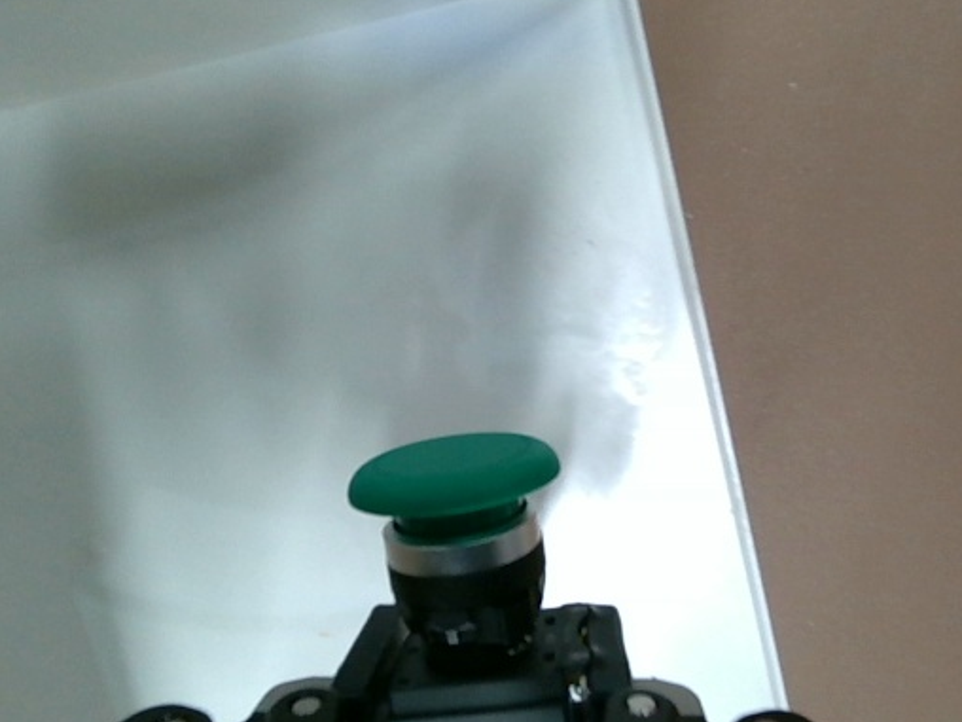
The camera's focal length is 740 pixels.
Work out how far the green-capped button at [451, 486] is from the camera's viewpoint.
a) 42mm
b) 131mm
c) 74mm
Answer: b
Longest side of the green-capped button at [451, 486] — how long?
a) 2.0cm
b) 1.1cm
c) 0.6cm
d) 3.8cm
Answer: d
